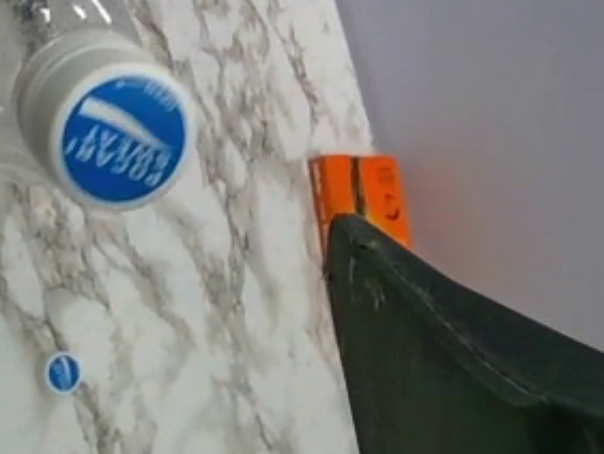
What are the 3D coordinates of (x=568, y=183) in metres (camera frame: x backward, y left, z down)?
(-0.761, -0.223, -0.039)

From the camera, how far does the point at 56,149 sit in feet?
0.48

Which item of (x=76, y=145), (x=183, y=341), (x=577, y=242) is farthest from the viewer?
(x=577, y=242)

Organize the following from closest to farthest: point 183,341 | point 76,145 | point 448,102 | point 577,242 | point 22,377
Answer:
point 76,145 < point 22,377 < point 183,341 < point 577,242 < point 448,102

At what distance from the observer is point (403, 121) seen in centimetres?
86.6

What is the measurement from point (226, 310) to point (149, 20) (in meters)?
0.26

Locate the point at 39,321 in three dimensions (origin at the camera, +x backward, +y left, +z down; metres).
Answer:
(-0.603, 0.190, 0.069)

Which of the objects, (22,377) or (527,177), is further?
(527,177)

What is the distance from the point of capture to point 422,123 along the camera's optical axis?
0.85 meters

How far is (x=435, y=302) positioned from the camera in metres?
0.11

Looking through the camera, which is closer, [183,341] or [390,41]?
[183,341]

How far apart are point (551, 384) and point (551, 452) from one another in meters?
0.01

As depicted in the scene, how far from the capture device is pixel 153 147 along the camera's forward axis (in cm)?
15.3

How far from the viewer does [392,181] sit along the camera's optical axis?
85.7 centimetres

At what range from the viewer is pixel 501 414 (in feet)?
0.26

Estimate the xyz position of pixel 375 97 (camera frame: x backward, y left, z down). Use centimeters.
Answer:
(-88.6, -7.4, -13.4)

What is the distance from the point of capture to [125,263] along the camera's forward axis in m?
0.66

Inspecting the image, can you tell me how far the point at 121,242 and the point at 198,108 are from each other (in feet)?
0.49

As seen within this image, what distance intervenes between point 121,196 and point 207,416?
0.56 m

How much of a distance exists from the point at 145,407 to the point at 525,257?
0.37 meters

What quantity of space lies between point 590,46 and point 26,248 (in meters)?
0.48

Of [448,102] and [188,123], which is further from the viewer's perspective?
[448,102]

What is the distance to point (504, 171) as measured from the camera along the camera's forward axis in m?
0.80
